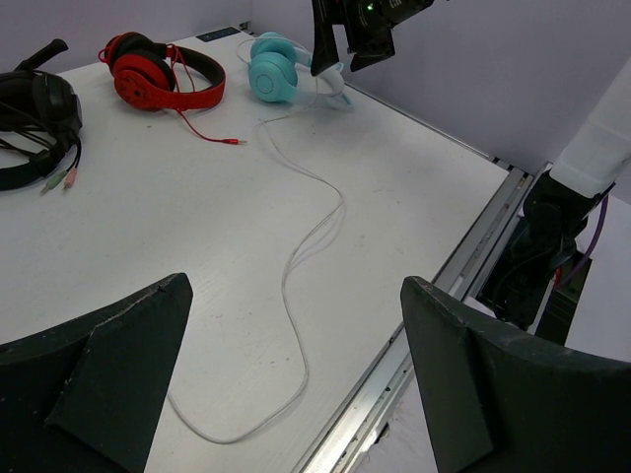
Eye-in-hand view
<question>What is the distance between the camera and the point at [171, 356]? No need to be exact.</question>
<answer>0.13 meters.</answer>
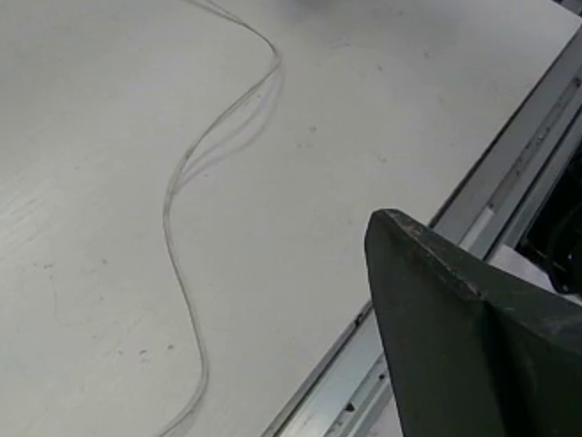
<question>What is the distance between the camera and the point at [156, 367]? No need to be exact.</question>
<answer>0.39 meters.</answer>
